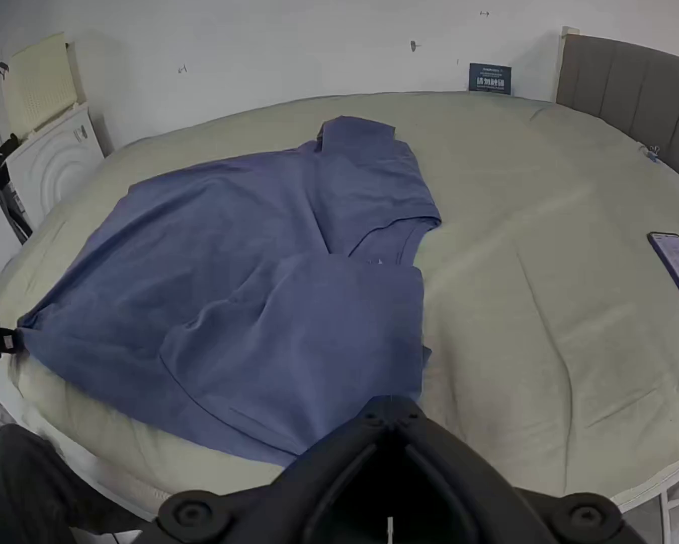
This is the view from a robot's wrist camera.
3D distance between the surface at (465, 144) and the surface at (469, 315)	14.8 in
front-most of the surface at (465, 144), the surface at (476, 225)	the surface at (476, 225)
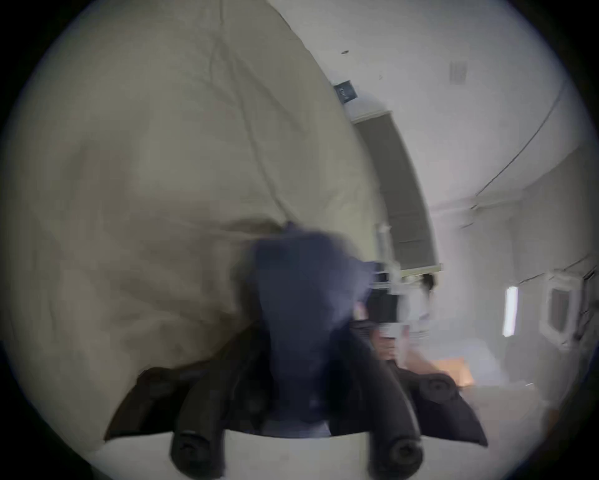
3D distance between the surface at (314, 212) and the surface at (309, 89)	12.5 in
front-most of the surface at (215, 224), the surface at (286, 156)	the surface at (215, 224)
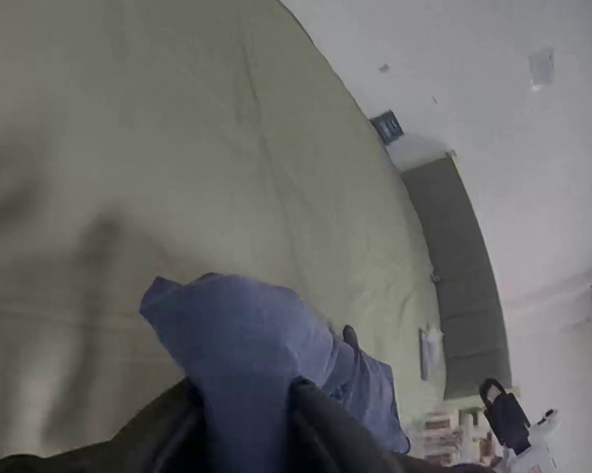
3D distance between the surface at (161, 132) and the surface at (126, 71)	2.4 in
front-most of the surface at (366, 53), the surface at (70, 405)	the surface at (70, 405)
